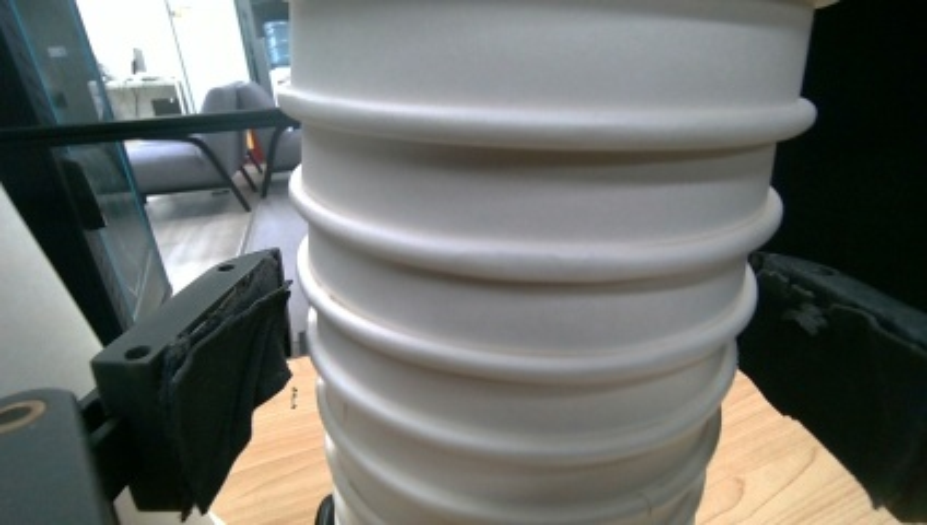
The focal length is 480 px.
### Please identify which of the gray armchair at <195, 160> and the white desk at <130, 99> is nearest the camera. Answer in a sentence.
When the gray armchair at <195, 160> and the white desk at <130, 99> are compared by distance to the camera, the closer is the gray armchair.

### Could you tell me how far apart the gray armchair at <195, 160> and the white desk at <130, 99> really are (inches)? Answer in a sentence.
Measured in 3D, the distance from the gray armchair at <195, 160> to the white desk at <130, 99> is 71 inches.

